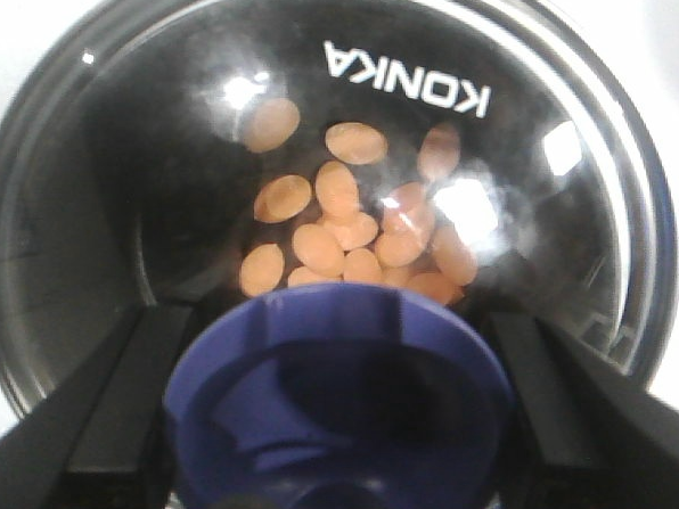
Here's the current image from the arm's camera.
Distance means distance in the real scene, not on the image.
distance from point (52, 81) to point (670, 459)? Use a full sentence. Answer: From point (52, 81) to point (670, 459) it is 6.0 inches.
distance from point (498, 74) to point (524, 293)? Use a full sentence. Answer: From point (498, 74) to point (524, 293) it is 3.4 inches.
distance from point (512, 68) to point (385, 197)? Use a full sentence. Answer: From point (512, 68) to point (385, 197) it is 3.4 inches.
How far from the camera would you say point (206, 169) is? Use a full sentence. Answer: Relative to the camera, point (206, 169) sits at a depth of 8.7 inches.
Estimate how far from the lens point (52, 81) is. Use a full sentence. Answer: From the lens, point (52, 81) is about 5.6 inches away.
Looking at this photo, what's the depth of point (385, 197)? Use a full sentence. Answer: From the lens, point (385, 197) is about 9.1 inches away.
